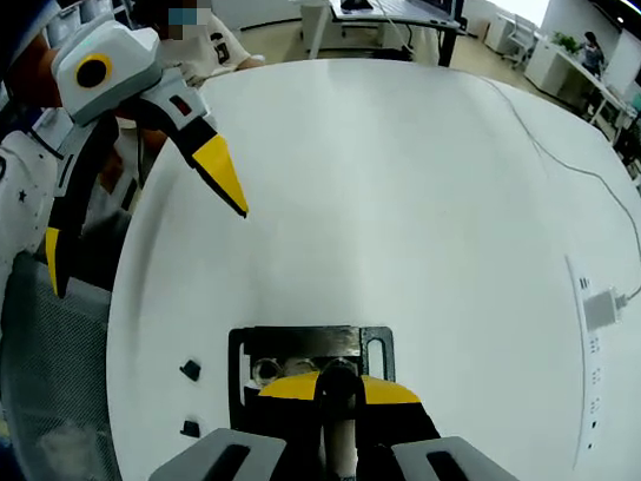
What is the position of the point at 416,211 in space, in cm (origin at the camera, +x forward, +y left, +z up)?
(23.7, -9.6, 3.0)

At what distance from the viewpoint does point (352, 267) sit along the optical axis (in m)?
0.217

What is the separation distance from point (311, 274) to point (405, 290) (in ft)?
0.273

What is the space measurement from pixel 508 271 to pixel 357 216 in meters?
0.167

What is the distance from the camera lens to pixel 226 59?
62.1 cm

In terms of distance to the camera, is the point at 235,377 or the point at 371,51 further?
the point at 371,51

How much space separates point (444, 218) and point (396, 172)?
73mm

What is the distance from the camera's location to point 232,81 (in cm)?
39.9

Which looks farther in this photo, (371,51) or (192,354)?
(371,51)

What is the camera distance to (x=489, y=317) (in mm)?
183

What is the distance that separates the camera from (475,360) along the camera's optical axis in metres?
0.169

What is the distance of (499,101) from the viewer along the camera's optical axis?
1.106ft

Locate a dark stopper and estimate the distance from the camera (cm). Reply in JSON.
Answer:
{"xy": [338, 380], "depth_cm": 11.3}

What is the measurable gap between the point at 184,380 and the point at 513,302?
1.058 feet

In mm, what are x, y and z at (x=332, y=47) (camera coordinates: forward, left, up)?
(2056, -100, 2030)

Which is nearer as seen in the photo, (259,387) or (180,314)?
(259,387)

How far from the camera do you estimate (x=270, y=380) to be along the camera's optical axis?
0.138 meters

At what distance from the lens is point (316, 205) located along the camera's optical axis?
248 millimetres
